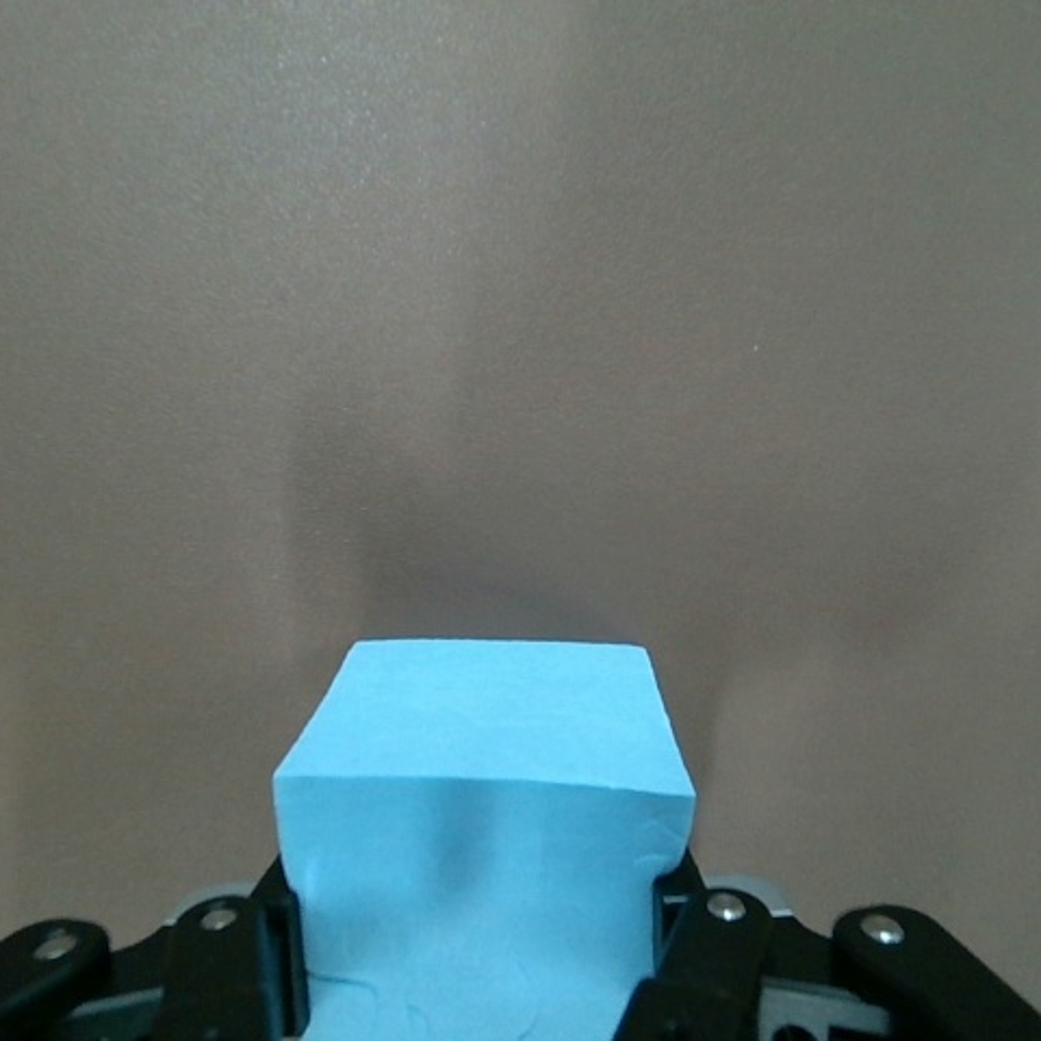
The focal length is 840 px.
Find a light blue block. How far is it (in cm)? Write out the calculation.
Position in the image: (486, 801)
Endpoints: (280, 840), (686, 840)
Apparent size = 686 - 280 = 406 px
Actual size ≈ 5.8 cm
Depth = focal length · actual size / apparent size = 840 · 5.8 / 406 = 12.0 cm
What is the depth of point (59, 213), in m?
0.155
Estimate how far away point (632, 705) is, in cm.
14.3
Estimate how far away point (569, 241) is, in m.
0.159
